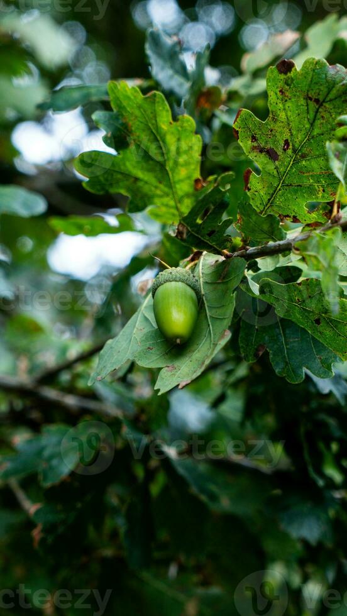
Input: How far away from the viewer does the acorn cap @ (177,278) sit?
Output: Approximately 0.247 metres.
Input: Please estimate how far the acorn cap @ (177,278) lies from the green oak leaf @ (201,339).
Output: It comes to 0.022 metres.
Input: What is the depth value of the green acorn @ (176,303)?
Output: 0.239 metres or so.
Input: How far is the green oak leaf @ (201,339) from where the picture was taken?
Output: Estimated at 0.244 metres.
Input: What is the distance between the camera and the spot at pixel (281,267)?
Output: The camera is 0.253 metres from the spot at pixel (281,267).
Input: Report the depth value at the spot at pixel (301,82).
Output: It's about 0.240 metres away.
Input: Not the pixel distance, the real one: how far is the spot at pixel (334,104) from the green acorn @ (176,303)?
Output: Best guess: 0.083 metres.
